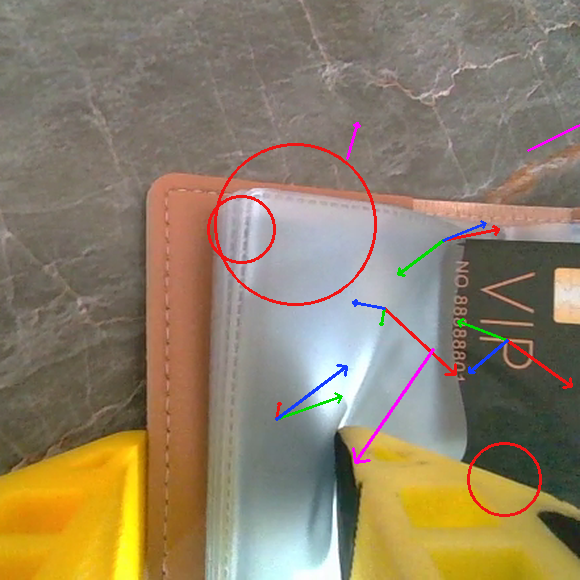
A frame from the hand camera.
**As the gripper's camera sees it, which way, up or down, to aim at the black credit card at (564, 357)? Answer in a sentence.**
Pointing the TCP at the black credit card at (564, 357) means moving it in the image up.

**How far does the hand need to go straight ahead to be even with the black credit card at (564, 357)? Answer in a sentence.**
For the fingertips to be even with the black credit card at (564, 357), the arm must advance 0.015 m.

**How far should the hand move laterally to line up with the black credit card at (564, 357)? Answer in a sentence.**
Lining my fingers up with the black credit card at (564, 357) takes a sideways move of 0.062 m to the right.

